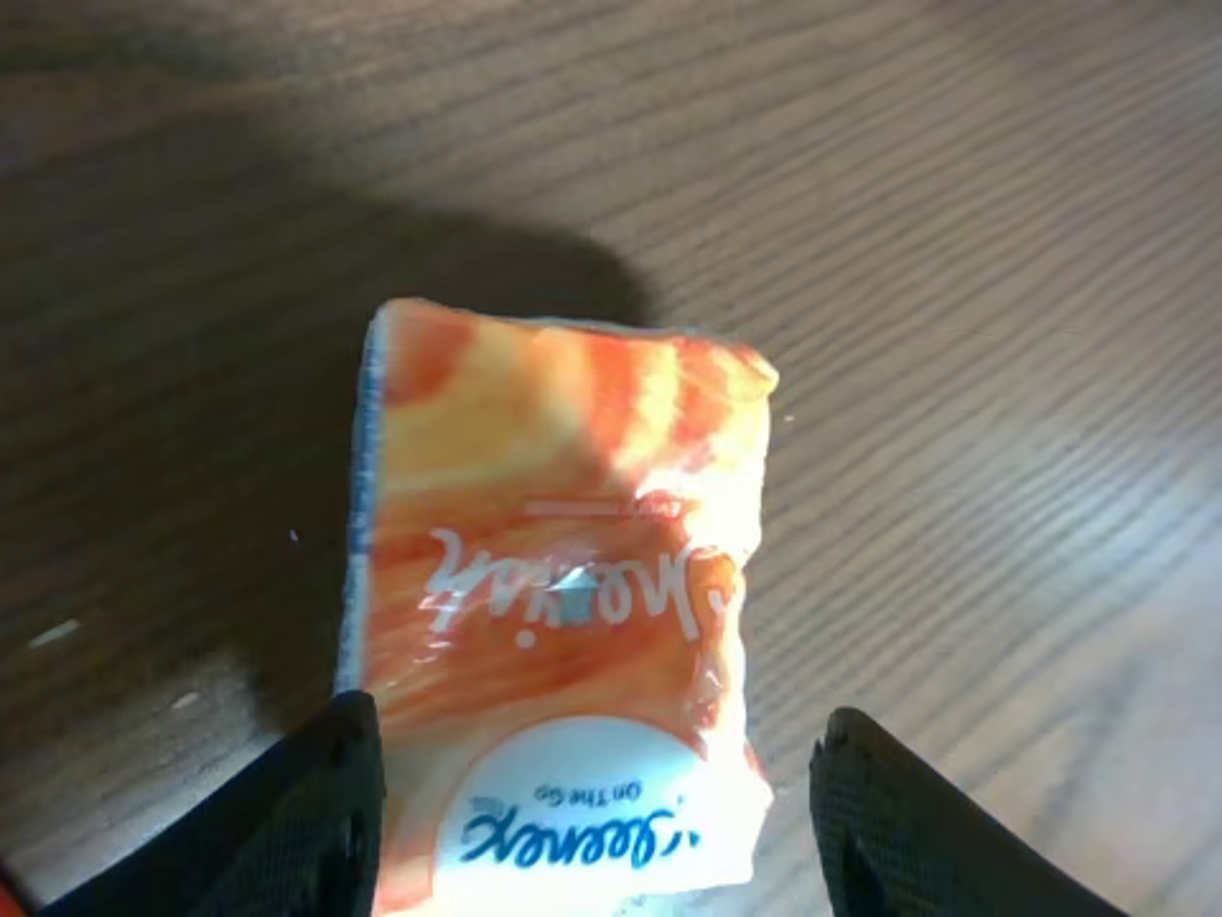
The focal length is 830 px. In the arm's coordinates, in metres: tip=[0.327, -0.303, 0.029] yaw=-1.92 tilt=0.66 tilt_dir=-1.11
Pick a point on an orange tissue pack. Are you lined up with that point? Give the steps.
Orange tissue pack: pixel (553, 531)
Where the gripper would land, going straight down: (571, 738)
Error right in the image ~ -0.003 m
Error up in the image ~ 0.025 m
Image right, in the arm's axes = (cos(yaw), sin(yaw)) = (cos(-1.92), sin(-1.92)) = (-0.342, -0.940)
Image up, in the arm's axes = (-sin(yaw), cos(yaw)) = (0.940, -0.342)
Move = error right * image right + error up * image up = -0.003 * (-0.342, -0.940) + 0.025 * (0.940, -0.342) = (0.025, -0.006) m
Target = tip + move = (0.327, -0.303) + (0.025, -0.006) = (0.352, -0.309) m
Length of the move = sqrt(0.025**2 + (-0.006)**2) = 0.026 m
Lined up (within 0.02 m)? 0.026 >= 0.02, so no
